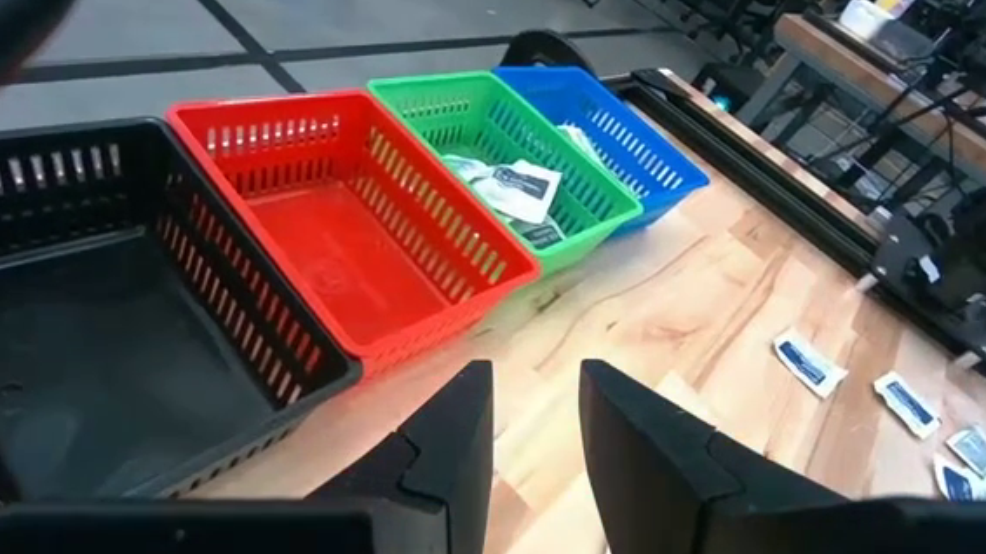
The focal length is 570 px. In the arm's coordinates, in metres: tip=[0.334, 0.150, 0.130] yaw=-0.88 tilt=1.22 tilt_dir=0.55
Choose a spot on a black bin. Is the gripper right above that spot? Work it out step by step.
Black bin: pixel (86, 323)
Going straight down, the gripper lands: below the picture
Error right in the picture ~ -0.136 m
Error up in the picture ~ 0.091 m
Picture right, in the arm's axes = (cos(yaw), sin(yaw)) = (cos(-0.88), sin(-0.88)) = (0.637, -0.771)
Picture up, in the arm's axes = (-sin(yaw), cos(yaw)) = (0.771, 0.637)
Move = error right * picture right + error up * picture up = -0.136 * (0.637, -0.771) + 0.091 * (0.771, 0.637) = (-0.016, 0.163) m
New position = tip + move = (0.334, 0.150) + (-0.016, 0.163) = (0.318, 0.313) m
Length of the move = sqrt((-0.016)**2 + 0.163**2) = 0.164 m
Lined up (within 0.02 m)? 0.164 >= 0.02, so no
